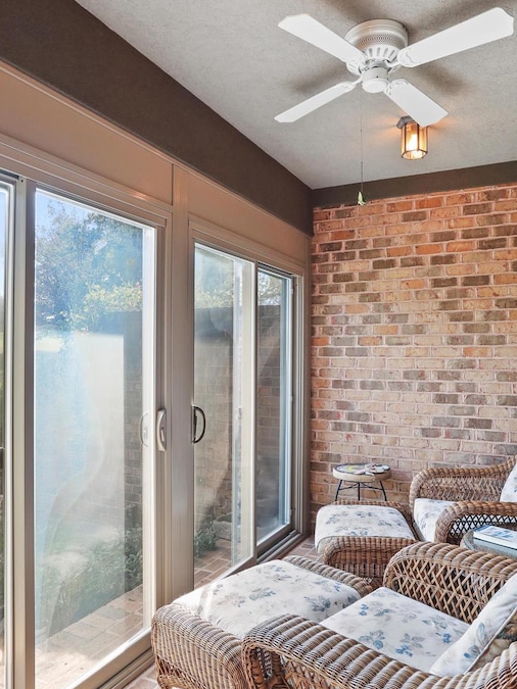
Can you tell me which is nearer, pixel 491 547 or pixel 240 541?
pixel 491 547

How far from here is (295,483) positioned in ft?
13.3

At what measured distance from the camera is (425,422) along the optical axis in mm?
3782

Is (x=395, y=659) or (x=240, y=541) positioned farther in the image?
(x=240, y=541)

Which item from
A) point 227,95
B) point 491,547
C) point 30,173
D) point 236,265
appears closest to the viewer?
point 30,173

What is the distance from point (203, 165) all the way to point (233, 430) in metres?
1.55

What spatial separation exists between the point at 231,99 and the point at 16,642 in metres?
2.50

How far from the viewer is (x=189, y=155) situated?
265cm

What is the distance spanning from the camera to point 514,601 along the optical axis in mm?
1238

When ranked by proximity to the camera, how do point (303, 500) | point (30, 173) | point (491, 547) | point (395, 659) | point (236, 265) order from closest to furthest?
point (395, 659) → point (30, 173) → point (491, 547) → point (236, 265) → point (303, 500)

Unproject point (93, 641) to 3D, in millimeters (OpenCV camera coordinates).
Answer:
(-669, 1207, 2173)

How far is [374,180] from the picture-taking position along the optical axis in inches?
157

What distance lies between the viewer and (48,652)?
1.96 metres

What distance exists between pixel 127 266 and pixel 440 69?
1.65m

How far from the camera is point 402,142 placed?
3.10m

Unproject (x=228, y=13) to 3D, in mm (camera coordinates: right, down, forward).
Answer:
(-112, -1234, 2015)

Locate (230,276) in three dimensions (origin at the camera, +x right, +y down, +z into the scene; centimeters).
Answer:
(-17, -41, 324)

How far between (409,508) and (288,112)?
7.82 ft

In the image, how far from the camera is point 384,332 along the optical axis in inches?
155

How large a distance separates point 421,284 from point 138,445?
2.38 meters

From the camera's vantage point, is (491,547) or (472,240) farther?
(472,240)

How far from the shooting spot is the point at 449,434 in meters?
3.71

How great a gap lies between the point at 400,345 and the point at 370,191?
1.18 meters
